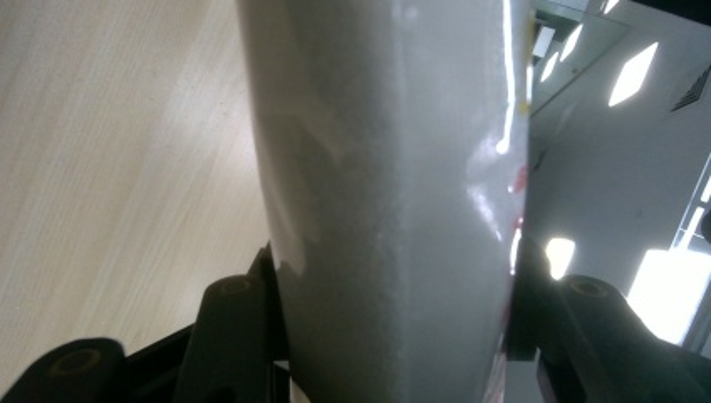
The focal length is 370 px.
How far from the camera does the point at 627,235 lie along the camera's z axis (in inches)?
99.11

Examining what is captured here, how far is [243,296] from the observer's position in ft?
0.235

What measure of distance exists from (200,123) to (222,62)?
0.137 ft

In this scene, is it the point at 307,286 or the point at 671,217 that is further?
the point at 671,217

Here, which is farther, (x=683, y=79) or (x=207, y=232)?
(x=683, y=79)

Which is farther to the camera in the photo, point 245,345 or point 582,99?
point 582,99

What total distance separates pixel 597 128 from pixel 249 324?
3485 mm

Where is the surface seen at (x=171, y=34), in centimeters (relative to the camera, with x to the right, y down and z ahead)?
(-9.5, -8.7, 18.8)

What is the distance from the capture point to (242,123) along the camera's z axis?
0.289 meters

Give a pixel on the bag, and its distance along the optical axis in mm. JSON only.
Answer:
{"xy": [394, 183], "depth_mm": 58}

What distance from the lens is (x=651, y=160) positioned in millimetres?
2494

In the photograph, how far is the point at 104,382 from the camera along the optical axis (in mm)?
55

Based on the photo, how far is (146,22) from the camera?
0.562ft

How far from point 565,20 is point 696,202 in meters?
1.814

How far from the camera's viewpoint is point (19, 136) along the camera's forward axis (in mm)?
139

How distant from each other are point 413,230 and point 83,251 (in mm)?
199

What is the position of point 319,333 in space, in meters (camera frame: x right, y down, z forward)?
(-0.007, 0.025, 0.068)

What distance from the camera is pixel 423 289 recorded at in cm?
6.4
